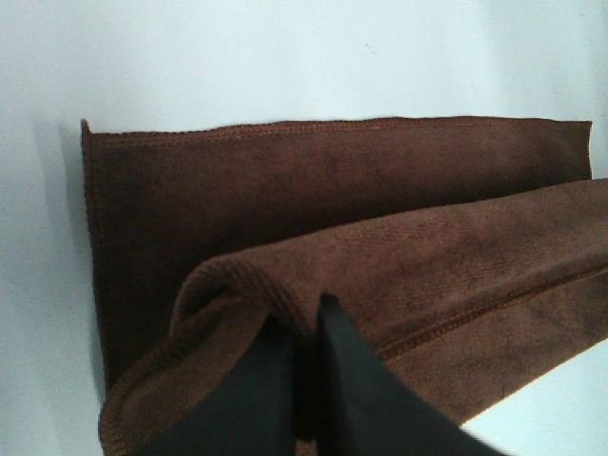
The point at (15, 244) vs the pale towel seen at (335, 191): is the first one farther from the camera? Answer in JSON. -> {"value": null}
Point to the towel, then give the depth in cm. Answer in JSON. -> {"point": [361, 191], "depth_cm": 22}
